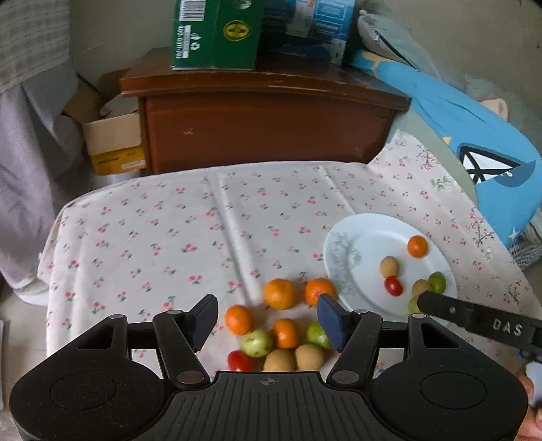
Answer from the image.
| the brown wooden cabinet at (265, 132) observed depth | 42.1 cm. |
| farther target (pixel (153, 125), pixel (471, 312)) | Pixel (153, 125). |
| distance camera to pixel (369, 86) | 40.6 cm. |
| the cherry-print cloth at (169, 239) ↔ pixel (240, 141) distance | 20.1 cm. |
| spatial distance the brown wooden cabinet at (265, 132) to pixel (172, 217) | 20.3 cm. |
| pixel (172, 217) depth value | 34.5 cm. |
